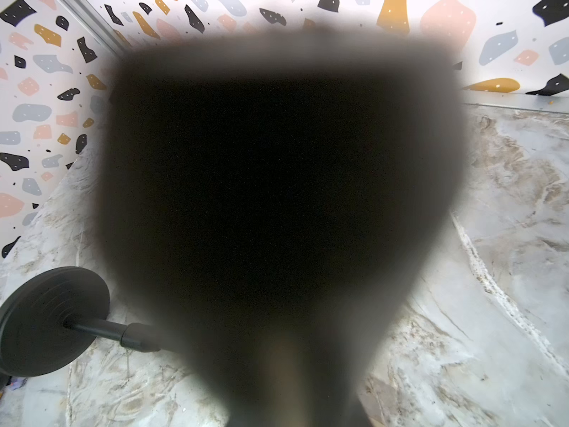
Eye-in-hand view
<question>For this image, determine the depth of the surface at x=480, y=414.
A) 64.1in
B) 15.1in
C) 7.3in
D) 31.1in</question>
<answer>C)</answer>
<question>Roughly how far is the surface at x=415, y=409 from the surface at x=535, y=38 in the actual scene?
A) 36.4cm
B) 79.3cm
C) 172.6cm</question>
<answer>A)</answer>
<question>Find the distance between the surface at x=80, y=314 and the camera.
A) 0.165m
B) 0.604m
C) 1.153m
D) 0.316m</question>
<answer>D)</answer>
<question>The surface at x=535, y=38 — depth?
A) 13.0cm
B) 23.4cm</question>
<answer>B)</answer>
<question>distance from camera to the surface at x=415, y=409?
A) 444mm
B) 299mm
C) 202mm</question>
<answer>C)</answer>
